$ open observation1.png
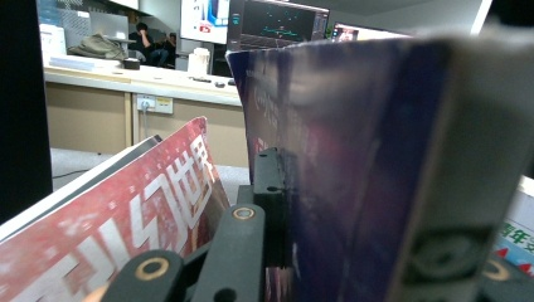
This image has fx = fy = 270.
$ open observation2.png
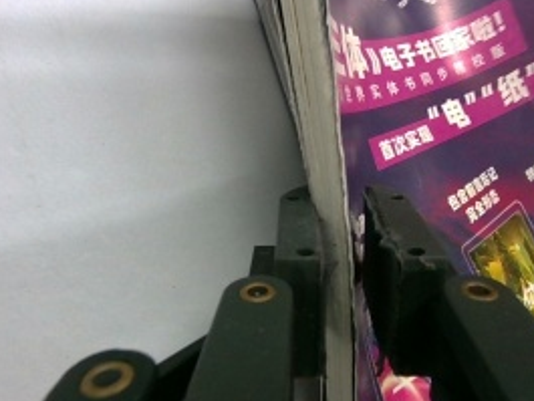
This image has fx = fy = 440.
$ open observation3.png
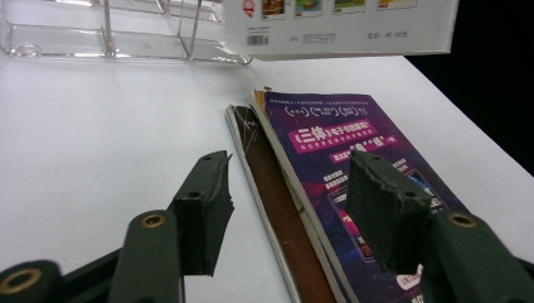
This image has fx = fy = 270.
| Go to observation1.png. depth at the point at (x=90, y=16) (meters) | 4.2 |
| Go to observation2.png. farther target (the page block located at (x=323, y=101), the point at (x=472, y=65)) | point at (x=472, y=65) |
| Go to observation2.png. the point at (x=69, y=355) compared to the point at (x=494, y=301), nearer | point at (x=494, y=301) |
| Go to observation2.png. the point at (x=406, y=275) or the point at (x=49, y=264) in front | point at (x=406, y=275) |
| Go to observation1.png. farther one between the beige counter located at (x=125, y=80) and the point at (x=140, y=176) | beige counter located at (x=125, y=80) |
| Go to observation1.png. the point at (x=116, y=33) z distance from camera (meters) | 4.3 |
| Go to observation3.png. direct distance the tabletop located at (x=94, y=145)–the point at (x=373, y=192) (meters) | 0.2 |
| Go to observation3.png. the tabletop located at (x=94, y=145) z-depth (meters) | 0.2 |
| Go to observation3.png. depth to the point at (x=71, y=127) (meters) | 0.2 |
